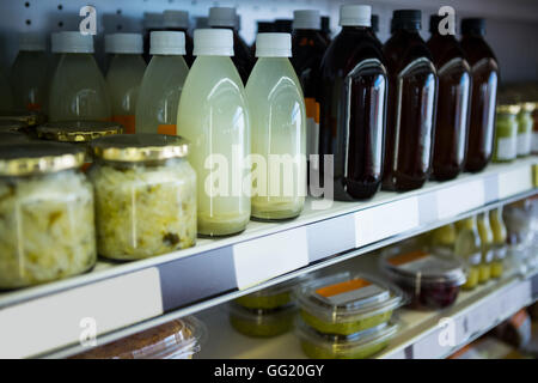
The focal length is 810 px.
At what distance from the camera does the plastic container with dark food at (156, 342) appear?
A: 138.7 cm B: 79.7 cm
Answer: B
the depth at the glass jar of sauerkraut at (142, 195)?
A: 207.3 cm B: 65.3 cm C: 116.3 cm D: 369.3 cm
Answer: B
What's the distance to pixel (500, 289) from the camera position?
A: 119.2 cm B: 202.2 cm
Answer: A
